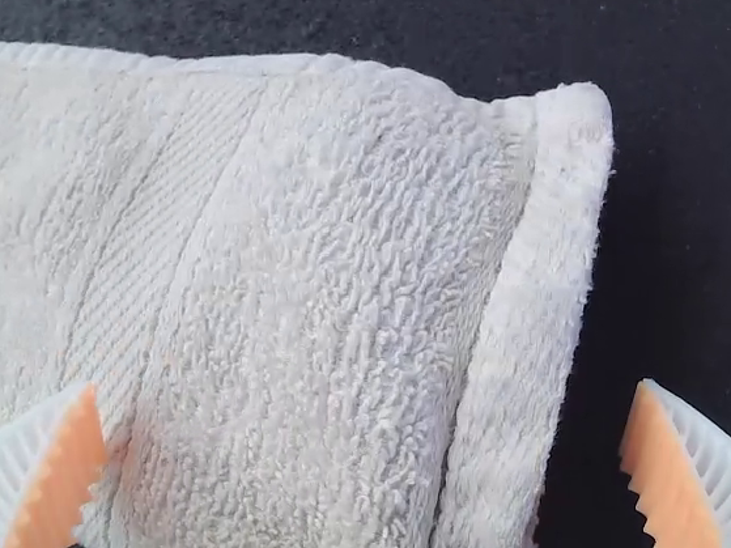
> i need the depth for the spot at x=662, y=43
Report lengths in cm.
14.3 centimetres
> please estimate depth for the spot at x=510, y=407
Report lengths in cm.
10.7 centimetres
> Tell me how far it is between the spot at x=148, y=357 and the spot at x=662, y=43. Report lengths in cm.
12.8 centimetres
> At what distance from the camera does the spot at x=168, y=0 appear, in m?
0.175 metres
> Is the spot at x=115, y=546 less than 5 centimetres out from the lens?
no
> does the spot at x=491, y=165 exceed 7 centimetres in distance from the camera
yes
